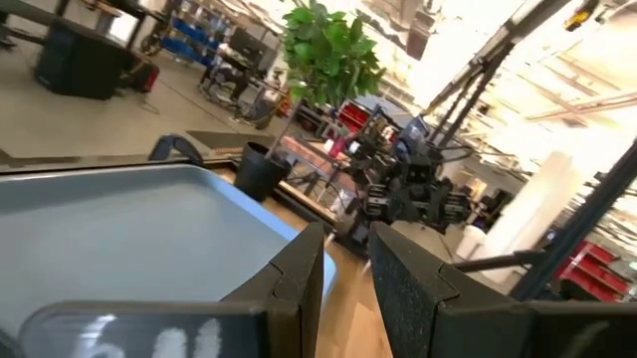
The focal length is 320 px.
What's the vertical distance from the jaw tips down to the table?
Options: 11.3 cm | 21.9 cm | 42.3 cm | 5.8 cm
21.9 cm
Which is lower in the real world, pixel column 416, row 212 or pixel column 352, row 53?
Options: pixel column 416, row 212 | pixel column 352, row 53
pixel column 416, row 212
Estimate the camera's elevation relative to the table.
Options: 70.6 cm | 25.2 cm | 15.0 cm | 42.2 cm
25.2 cm
